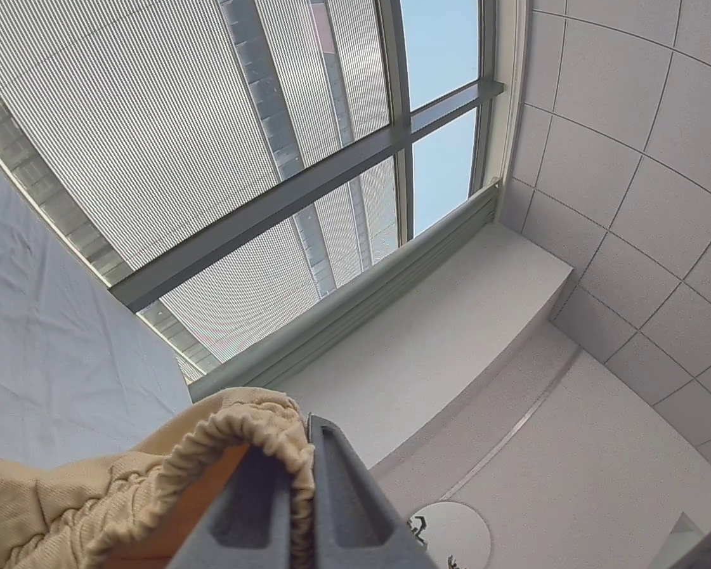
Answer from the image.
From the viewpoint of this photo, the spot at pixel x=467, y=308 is 240.3cm away.
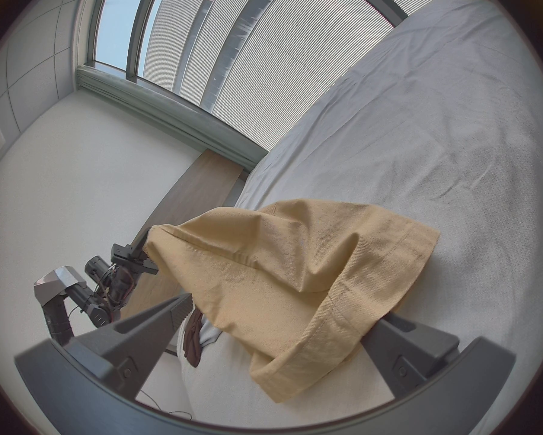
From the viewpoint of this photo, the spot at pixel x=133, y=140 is 98.4cm away.
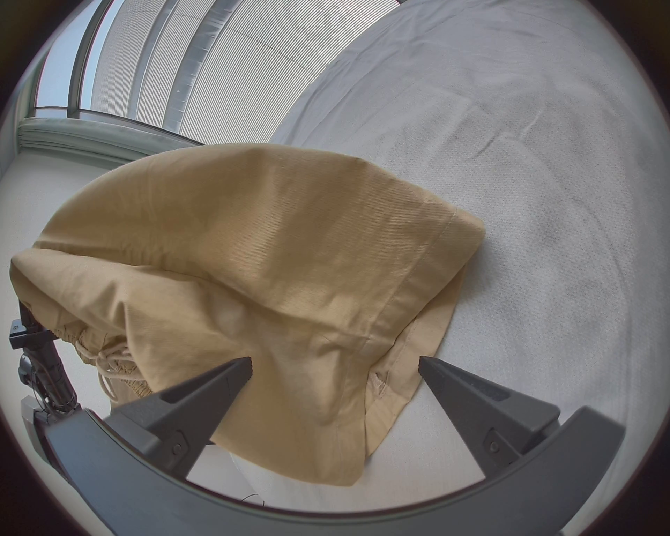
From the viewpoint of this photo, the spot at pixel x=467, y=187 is 9.5cm away.
